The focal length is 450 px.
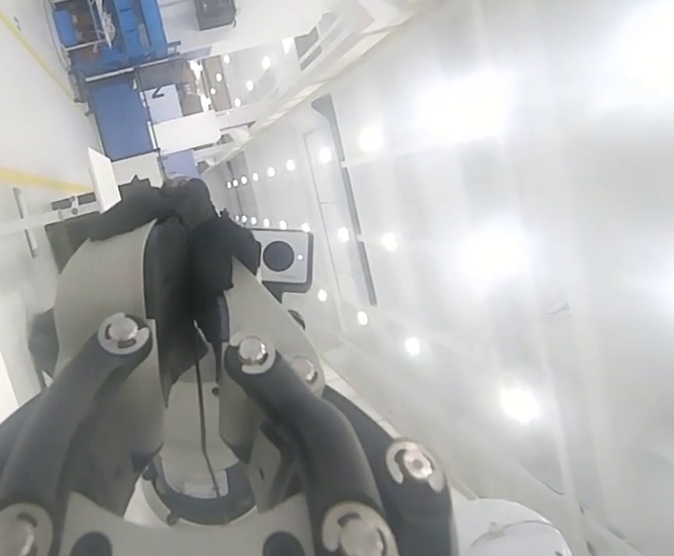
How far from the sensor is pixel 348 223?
6988 millimetres

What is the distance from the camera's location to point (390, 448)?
0.084 metres

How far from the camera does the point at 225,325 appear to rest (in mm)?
99

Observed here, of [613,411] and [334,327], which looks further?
[334,327]

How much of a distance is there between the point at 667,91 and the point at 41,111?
481.8 centimetres

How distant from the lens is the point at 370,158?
20.570 ft

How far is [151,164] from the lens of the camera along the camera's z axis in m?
5.727

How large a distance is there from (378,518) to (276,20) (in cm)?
611.8

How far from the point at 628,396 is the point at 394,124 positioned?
3.399m

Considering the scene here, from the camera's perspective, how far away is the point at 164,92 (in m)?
5.913

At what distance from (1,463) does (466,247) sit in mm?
5584

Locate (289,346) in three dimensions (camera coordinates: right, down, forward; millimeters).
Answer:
(-12, 14, 99)

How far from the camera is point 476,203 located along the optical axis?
5213 millimetres

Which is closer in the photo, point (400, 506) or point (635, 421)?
point (400, 506)

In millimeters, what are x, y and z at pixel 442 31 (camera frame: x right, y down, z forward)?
(968, -2525, 4885)

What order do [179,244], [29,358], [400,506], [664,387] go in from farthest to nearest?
[664,387] > [29,358] > [179,244] > [400,506]

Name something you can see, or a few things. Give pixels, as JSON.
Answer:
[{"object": "thin black strip", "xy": [204, 402]}]

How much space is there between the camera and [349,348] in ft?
24.290
